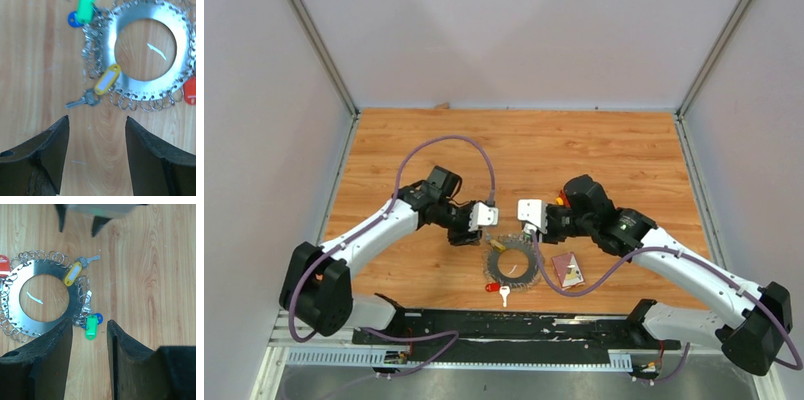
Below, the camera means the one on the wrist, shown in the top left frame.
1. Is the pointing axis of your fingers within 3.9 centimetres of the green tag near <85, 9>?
Yes
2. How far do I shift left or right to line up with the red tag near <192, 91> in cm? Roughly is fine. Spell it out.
Right thirteen centimetres
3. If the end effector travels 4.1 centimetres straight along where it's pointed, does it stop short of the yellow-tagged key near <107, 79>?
Yes
